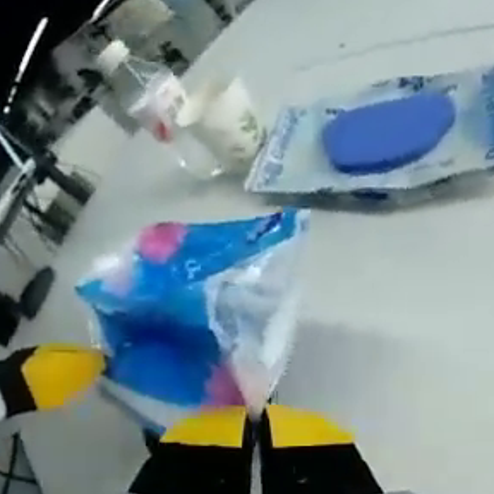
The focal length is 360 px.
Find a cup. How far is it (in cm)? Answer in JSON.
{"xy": [218, 117], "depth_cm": 29.2}
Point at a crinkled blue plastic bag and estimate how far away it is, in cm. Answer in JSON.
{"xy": [172, 340], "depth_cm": 15.3}
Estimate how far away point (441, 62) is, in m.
0.26
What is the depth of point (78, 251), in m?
0.56
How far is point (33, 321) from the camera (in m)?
0.53
